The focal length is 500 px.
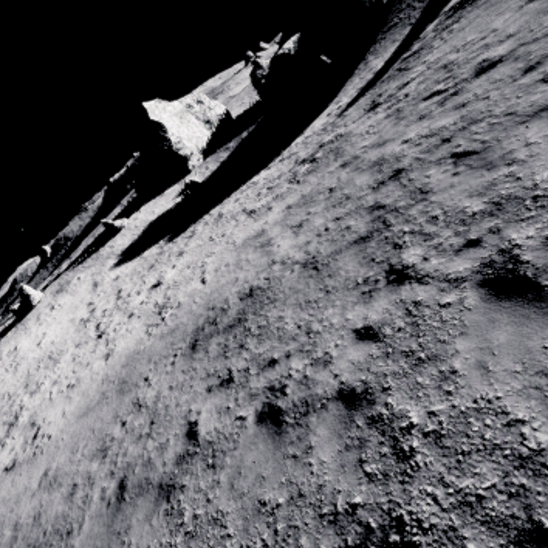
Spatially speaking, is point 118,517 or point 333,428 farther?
point 118,517

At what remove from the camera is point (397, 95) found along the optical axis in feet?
57.9

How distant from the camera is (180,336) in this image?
14578 mm

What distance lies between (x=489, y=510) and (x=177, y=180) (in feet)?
152

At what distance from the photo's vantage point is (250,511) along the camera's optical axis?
6.65 metres

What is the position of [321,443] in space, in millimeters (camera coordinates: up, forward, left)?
(-2170, 6463, -634)

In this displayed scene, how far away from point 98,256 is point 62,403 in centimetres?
2400

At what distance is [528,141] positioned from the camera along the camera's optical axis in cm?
749

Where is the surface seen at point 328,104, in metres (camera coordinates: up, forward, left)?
(12.10, 34.44, -3.98)

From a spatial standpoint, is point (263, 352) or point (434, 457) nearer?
point (434, 457)

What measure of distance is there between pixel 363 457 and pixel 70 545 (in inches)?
279

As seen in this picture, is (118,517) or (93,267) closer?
(118,517)

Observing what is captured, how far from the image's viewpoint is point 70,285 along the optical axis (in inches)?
1461

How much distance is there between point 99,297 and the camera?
30.0 m

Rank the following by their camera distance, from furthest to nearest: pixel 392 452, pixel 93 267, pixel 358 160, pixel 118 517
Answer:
pixel 93 267
pixel 358 160
pixel 118 517
pixel 392 452

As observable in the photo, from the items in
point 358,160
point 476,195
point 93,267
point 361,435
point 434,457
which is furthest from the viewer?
point 93,267

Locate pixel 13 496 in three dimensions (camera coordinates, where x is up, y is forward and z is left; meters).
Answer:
(-5.94, 14.41, 6.95)

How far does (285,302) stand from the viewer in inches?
419

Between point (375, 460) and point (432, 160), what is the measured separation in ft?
21.8

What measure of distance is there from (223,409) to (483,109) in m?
7.84

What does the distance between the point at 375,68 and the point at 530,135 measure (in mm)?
24534

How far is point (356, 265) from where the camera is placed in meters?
9.28

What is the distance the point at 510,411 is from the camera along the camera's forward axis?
4.57 m
